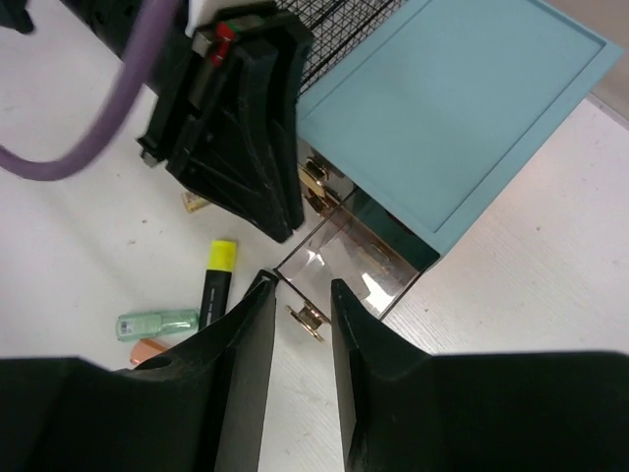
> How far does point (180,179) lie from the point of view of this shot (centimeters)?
Approx. 23 centimeters
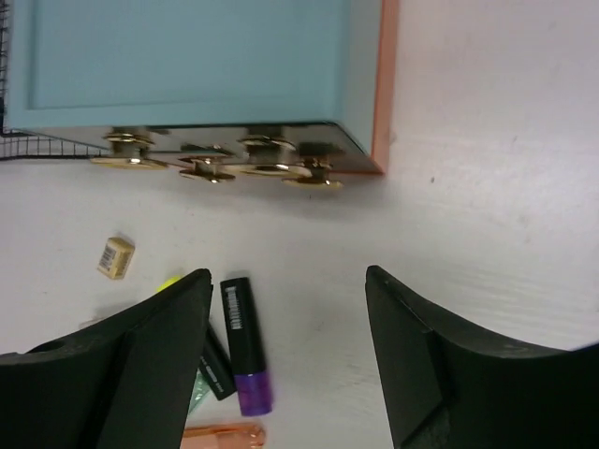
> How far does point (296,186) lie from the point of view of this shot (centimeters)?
Approx. 28 centimeters
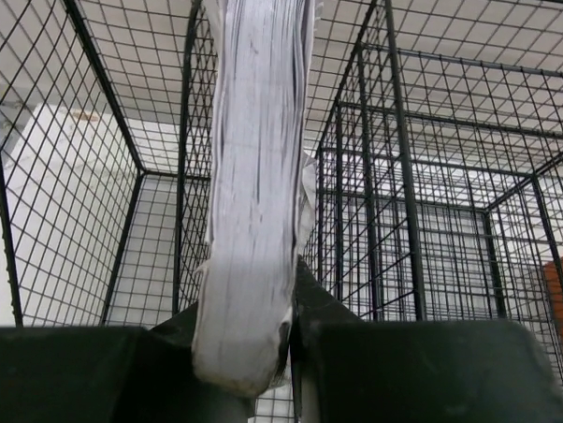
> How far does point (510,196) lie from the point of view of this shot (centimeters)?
Approx. 44 centimeters
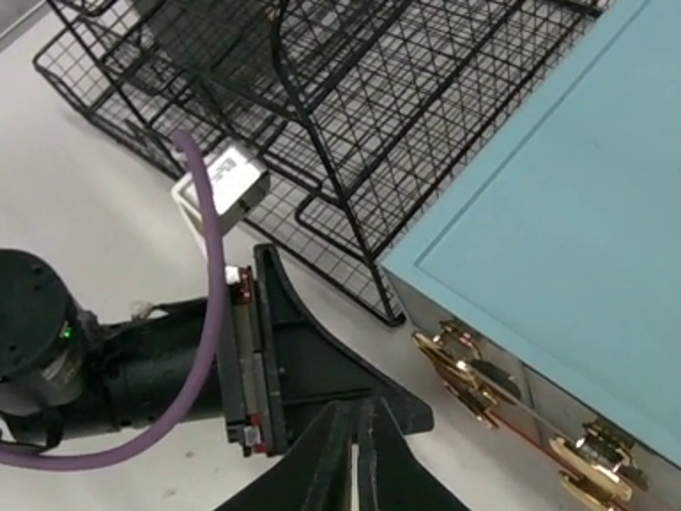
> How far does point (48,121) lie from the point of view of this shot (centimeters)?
Approx. 70 centimeters
